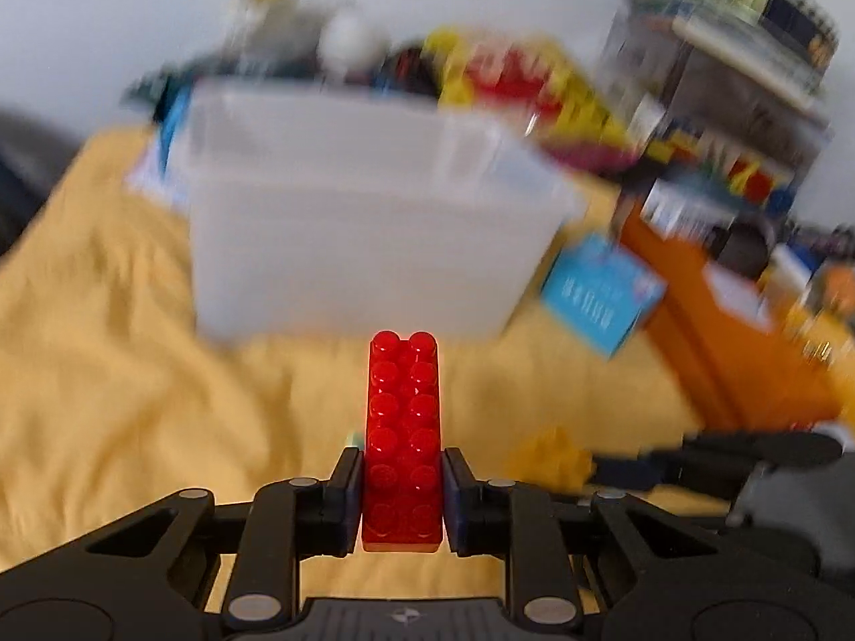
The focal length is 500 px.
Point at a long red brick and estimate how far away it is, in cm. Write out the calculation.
Position in the image: (403, 401)
Edges: (365, 440), (441, 442)
Size in pixels = sqrt((441 - 365)**2 + (442 - 440)**2) = 76 px
Real size ~ 2.2 cm
Depth = focal length * real size / size in pixels = 500 * 2.2 / 76 = 14.5 cm
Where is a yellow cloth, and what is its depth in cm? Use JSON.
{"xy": [67, 408], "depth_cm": 25.3}
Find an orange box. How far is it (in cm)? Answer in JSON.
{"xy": [737, 354], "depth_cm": 37.4}
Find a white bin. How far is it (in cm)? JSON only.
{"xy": [362, 247], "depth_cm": 30.4}
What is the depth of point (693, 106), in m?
0.519
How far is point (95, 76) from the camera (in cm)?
63.4
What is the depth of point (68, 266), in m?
0.316
